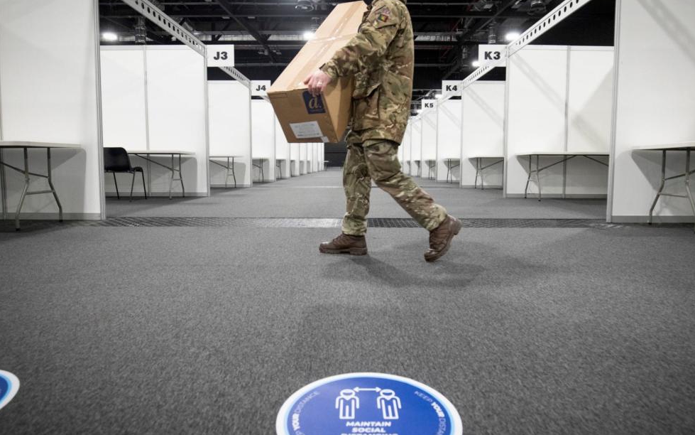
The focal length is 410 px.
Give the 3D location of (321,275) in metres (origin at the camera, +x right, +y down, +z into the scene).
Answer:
(-0.12, 0.29, 2.09)

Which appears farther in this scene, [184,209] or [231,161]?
[231,161]

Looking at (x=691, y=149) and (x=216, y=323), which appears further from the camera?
(x=691, y=149)

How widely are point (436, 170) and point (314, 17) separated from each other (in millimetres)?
5885

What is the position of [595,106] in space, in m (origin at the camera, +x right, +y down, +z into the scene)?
(3.79, -1.68, 6.06)

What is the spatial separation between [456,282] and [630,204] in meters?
3.01

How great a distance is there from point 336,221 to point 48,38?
3.18m

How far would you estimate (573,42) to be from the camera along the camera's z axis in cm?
1064

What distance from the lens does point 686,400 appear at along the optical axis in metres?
0.93

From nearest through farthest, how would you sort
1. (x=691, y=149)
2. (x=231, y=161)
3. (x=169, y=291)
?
(x=169, y=291), (x=691, y=149), (x=231, y=161)

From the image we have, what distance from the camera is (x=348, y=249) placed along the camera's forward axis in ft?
8.37

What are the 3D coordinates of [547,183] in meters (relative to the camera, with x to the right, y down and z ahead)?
(3.22, -0.55, 6.45)

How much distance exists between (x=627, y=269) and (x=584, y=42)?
1077cm

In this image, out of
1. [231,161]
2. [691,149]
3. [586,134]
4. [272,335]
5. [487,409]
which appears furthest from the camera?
[231,161]

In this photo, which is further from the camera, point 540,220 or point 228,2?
point 228,2

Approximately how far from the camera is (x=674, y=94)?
375cm

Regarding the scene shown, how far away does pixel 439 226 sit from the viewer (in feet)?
7.45

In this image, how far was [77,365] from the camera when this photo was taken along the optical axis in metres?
1.17

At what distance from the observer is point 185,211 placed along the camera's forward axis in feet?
16.0

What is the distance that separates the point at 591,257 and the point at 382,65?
5.54ft

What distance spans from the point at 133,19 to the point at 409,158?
37.4 ft

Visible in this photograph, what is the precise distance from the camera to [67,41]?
4.03 meters

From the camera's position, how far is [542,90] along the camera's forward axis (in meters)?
6.24
